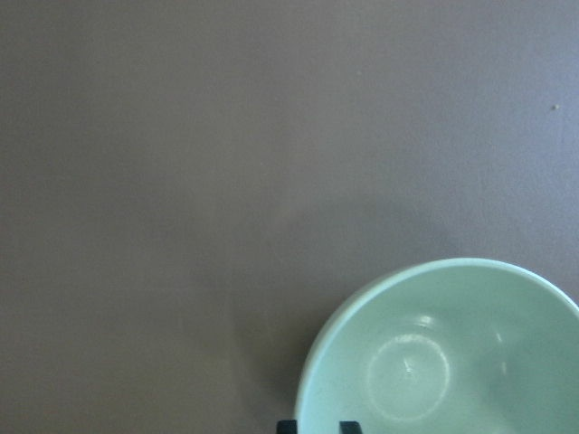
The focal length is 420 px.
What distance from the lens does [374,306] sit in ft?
0.65

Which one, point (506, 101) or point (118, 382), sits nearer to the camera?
point (118, 382)

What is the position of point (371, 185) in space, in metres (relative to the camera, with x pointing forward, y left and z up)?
(0.217, -0.042, 0.017)

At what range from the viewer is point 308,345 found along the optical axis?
21.4cm

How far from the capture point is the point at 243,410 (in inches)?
8.27

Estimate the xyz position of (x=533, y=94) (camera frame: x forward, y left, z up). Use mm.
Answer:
(231, -134, 69)

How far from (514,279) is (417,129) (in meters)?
0.09

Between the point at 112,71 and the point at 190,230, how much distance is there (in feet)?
0.27

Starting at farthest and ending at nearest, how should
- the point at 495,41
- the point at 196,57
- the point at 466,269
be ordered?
the point at 495,41, the point at 196,57, the point at 466,269

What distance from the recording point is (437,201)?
22.3cm

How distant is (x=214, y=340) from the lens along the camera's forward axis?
206mm

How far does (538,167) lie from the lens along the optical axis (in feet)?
0.76

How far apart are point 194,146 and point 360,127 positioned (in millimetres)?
84

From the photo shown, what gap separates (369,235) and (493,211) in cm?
7.2

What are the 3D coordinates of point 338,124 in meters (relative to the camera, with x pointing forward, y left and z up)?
(0.213, -0.025, 0.048)

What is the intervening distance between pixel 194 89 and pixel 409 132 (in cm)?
11.0

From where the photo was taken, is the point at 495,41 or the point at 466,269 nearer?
the point at 466,269

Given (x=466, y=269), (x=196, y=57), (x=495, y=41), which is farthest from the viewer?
(x=495, y=41)

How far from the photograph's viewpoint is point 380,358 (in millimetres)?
201

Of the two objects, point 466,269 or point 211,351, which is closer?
point 466,269

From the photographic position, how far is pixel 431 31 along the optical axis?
0.720 feet

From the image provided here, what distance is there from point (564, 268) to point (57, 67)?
11.13 inches

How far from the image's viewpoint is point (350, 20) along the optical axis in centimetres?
21.2
